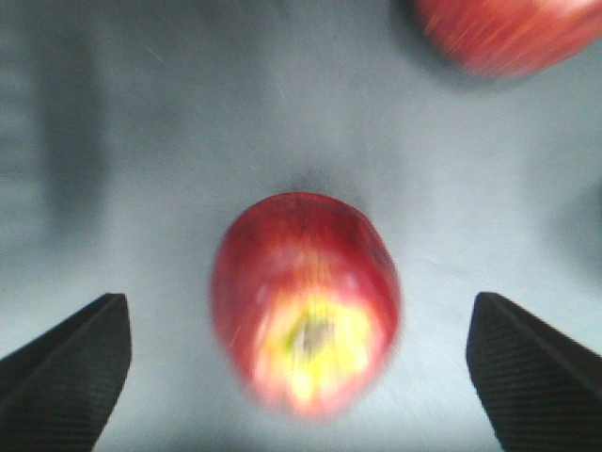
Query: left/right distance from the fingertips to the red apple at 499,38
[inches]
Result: 2.8 inches right
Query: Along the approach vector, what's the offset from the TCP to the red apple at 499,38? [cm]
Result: Around 7.6 centimeters
